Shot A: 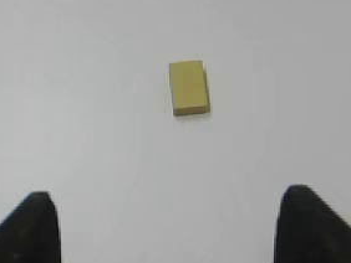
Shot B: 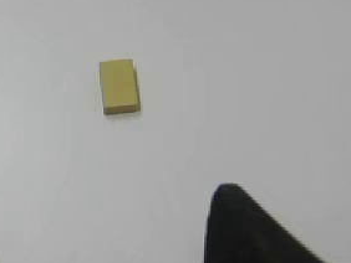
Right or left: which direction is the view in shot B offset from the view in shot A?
right
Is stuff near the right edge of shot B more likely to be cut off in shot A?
yes
